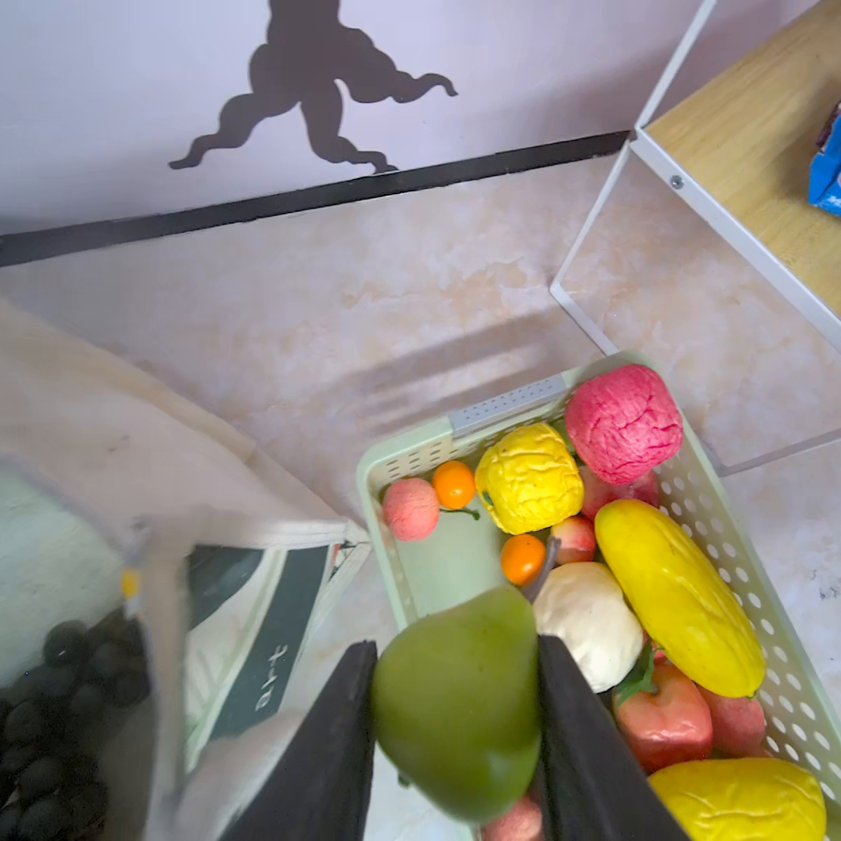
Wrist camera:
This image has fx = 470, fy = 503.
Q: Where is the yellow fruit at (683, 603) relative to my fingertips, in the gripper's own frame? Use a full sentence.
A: It's 13.4 centimetres to the right, 12.7 centimetres down and 12.6 centimetres forward in the gripper's frame.
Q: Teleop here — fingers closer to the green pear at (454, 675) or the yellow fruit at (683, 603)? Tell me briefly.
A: Nearer: the green pear
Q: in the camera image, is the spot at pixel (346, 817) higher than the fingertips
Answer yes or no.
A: No.
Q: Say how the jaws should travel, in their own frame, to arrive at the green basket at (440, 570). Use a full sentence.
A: It's 0.4 centimetres to the left, 16.6 centimetres down and 19.0 centimetres forward in the gripper's frame.
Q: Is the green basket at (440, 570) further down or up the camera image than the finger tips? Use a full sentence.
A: The green basket at (440, 570) is further up in the camera image.
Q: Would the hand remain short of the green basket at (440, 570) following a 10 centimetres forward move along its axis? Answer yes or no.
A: Yes
